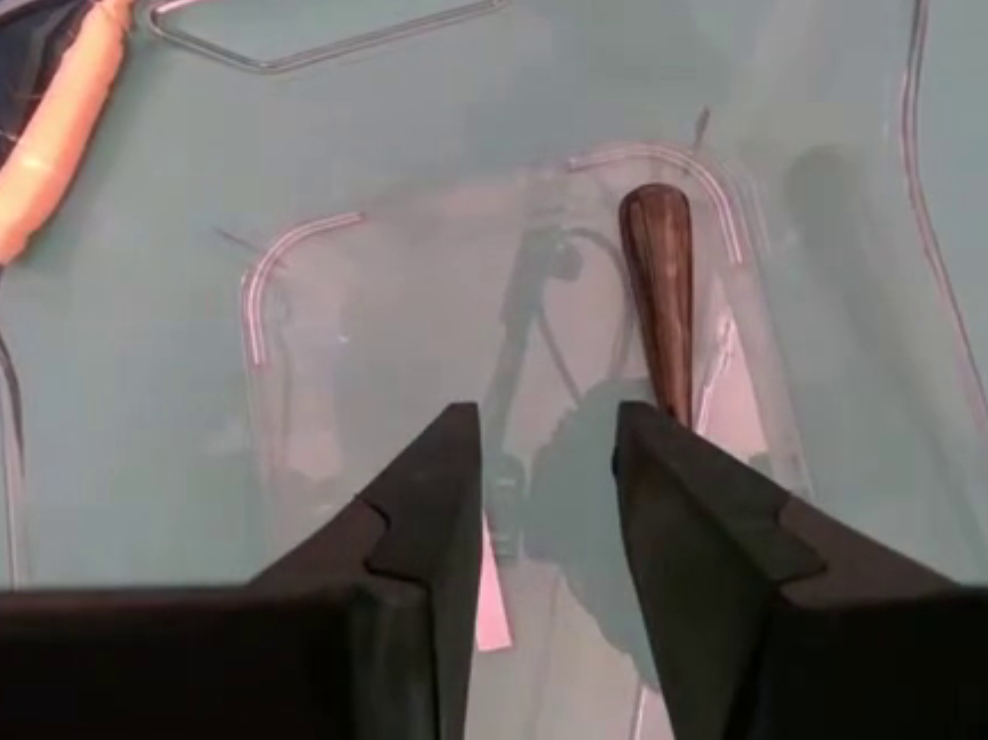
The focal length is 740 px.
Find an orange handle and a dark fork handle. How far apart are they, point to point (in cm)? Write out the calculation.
Orange handle: pixel (58, 128), depth ≈ 23.6 cm
Dark fork handle: pixel (661, 297), depth ≈ 20.0 cm
Gap in the image plane ≈ 19.2 cm
Depth gap = 23.6 - 20.0 = 3.6 cm
Total distance = √(gap in the image plane² + depth gap²) = √(19.2² + 3.6²) = 19.5 cm
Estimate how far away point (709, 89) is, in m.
0.21
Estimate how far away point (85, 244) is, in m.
0.24
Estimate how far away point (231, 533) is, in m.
0.22
